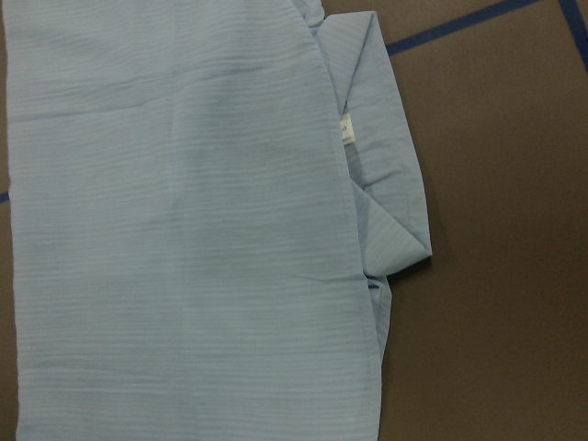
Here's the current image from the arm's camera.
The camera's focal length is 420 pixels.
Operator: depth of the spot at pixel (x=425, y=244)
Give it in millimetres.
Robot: It's about 307 mm away.
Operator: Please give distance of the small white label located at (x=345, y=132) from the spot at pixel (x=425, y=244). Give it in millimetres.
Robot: Roughly 107 mm in a straight line.
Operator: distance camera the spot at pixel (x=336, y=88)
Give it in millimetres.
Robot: The depth is 344 mm.
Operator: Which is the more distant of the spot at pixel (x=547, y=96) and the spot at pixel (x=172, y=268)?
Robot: The spot at pixel (x=172, y=268) is farther.
